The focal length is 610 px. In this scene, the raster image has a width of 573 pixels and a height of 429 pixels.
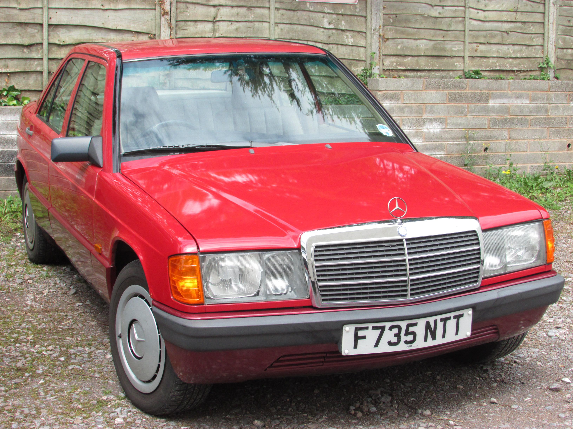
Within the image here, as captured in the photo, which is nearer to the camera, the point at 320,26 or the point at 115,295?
the point at 115,295

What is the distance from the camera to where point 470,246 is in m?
2.58

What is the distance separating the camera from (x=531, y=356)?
346 centimetres

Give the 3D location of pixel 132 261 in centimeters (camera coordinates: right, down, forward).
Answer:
(-70, 22, 279)

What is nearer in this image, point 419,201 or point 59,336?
point 419,201

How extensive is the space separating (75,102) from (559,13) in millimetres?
6910

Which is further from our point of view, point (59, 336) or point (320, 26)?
point (320, 26)

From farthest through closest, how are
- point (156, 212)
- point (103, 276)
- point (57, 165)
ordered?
point (57, 165), point (103, 276), point (156, 212)

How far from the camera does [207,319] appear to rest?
229cm

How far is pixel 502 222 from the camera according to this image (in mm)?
2674

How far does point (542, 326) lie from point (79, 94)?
326cm

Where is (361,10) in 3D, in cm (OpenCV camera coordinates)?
(91, -248, 743)

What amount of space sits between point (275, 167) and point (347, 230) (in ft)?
2.29

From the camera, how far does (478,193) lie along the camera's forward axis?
2869 millimetres

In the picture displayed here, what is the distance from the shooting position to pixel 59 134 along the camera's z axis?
3.93 m

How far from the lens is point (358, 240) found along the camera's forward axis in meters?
2.38

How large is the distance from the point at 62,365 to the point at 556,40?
764cm

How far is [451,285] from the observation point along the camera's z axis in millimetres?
2553

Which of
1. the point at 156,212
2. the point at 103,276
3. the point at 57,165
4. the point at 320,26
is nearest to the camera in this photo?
the point at 156,212

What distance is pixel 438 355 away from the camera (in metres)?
2.69

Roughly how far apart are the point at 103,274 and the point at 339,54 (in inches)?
201

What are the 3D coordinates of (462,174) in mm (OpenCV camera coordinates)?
(916, -207, 3180)

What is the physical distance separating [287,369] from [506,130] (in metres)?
6.21
